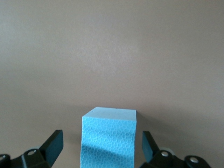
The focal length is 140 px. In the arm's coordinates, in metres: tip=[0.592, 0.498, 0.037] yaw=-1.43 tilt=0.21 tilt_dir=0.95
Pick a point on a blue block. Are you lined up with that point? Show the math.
Blue block: at (109, 138)
Going straight down, the gripper lands at: (103, 133)
Offset right in the image ≈ 0.009 m
Offset up in the image ≈ 0.003 m
Image right, in the arm's axes = (cos(yaw), sin(yaw)) = (cos(-1.43), sin(-1.43)) = (0.140, -0.990)
Image up, in the arm's axes = (-sin(yaw), cos(yaw)) = (0.990, 0.140)
Move = offset right × image right + offset up × image up = 0.009 × (0.140, -0.990) + 0.003 × (0.990, 0.140) = (0.004, -0.008) m
Goal = tip + move = (0.592, 0.498) + (0.004, -0.008) = (0.596, 0.490) m
Distance to move = √(0.004² + (-0.008)²) = 0.009 m
Lined up (within 0.02 m)? 0.009 < 0.02, so yes
